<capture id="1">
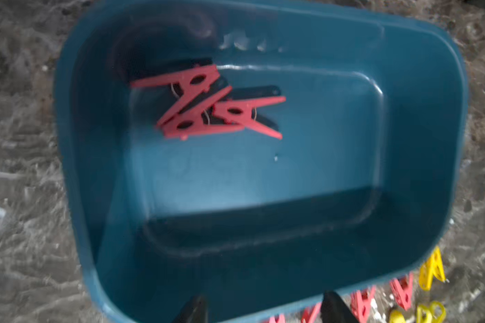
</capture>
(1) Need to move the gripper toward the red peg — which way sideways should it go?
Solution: Right.
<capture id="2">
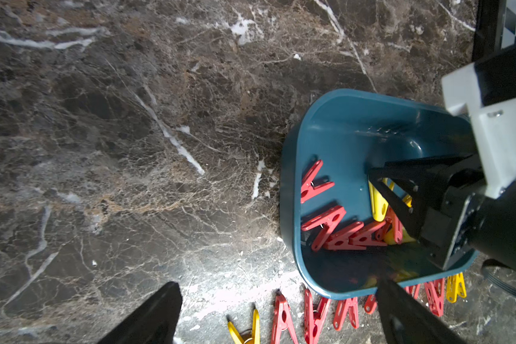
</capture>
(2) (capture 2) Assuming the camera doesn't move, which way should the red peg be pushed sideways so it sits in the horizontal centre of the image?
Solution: Left.
